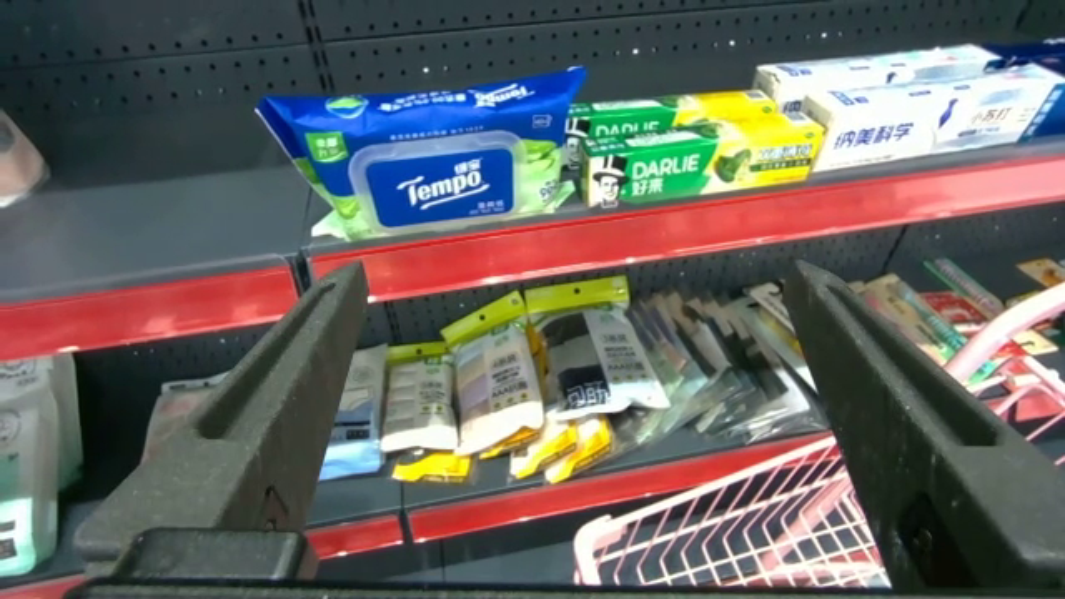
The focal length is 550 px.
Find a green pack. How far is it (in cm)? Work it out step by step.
Position in the image: (644, 168)
Edges: (646, 135), (654, 202)
Apparent size = √((654 - 646)² + (202 - 135)²) = 67 px
Actual size ≈ 5.7 cm
Distance = focal length · actual size / apparent size = 550 · 5.7 / 67 = 46.8 cm
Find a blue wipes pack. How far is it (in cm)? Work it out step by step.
Position in the image: (426, 160)
Edges: (297, 169), (562, 143)
Apparent size = √((562 - 297)² + (169 - 143)²) = 266 px
Actual size ≈ 18.2 cm
Distance = focal length · actual size / apparent size = 550 · 18.2 / 266 = 37.6 cm
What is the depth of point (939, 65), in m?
0.536
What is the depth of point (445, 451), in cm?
81.1
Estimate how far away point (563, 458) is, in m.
0.832
